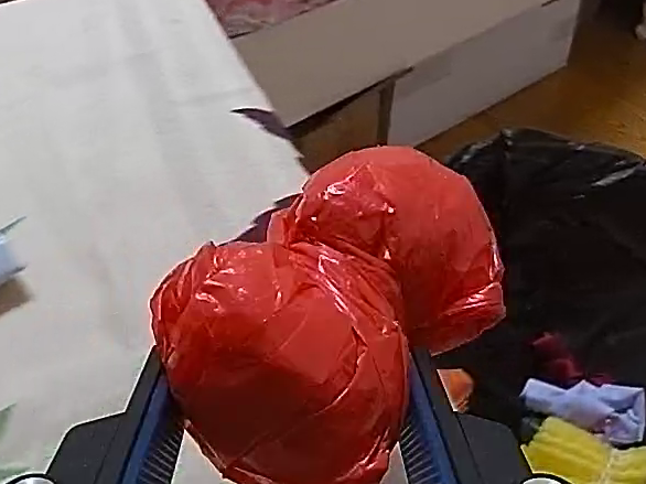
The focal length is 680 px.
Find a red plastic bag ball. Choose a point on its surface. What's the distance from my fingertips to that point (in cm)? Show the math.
Where the fingertips would meet: pixel (291, 377), depth ≈ 13.1 cm
Red plastic bag ball: pixel (280, 345), depth ≈ 9.1 cm
Forward = object depth - fingertip depth = 9.1 - 13.1 = -4.0 cm
Right of the fingertips ≈ -0.1 cm
Down from the fingertips ≈ -1.5 cm
Distance = √(forward² + right² + down²) = √((-4.0)² + (-0.1)² + (-1.5)²) = 4.3 cm
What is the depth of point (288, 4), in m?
0.795
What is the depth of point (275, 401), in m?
0.092
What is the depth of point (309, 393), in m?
0.091
